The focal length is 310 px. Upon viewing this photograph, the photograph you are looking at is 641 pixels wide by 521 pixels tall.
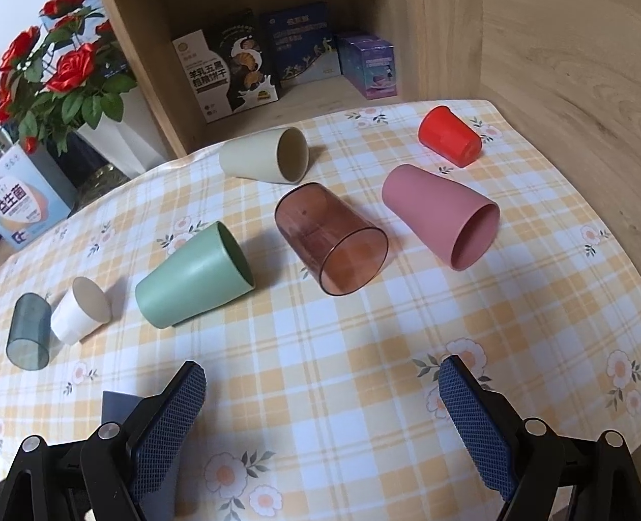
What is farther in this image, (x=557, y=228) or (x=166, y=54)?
(x=166, y=54)

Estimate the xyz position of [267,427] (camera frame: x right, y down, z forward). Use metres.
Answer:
(-0.041, 0.129, 0.218)

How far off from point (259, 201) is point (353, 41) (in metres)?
0.413

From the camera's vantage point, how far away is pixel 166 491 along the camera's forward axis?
0.571 ft

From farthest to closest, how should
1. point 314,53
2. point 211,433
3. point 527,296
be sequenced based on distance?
1. point 314,53
2. point 527,296
3. point 211,433

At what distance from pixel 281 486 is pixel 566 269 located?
0.332m

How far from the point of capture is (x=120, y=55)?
33.5cm

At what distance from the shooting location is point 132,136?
42.4cm

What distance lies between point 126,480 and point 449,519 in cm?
21.2

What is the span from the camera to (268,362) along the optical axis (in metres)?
0.252

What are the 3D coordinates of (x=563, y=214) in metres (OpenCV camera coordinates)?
(0.292, -0.061, 0.294)

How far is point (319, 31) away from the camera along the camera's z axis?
0.578 meters

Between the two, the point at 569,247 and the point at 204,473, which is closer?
the point at 204,473

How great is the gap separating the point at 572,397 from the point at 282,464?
244 mm

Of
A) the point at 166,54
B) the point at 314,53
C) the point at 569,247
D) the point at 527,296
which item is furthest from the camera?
the point at 314,53

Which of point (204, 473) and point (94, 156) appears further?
point (94, 156)

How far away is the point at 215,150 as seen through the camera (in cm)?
47.0

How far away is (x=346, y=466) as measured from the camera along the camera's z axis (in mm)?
190

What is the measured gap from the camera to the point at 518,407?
189 millimetres

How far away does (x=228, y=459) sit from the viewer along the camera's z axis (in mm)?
204

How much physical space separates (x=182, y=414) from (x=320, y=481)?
154mm

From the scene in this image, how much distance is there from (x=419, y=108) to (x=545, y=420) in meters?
0.471

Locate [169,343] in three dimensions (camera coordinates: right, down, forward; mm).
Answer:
(-150, 80, 279)
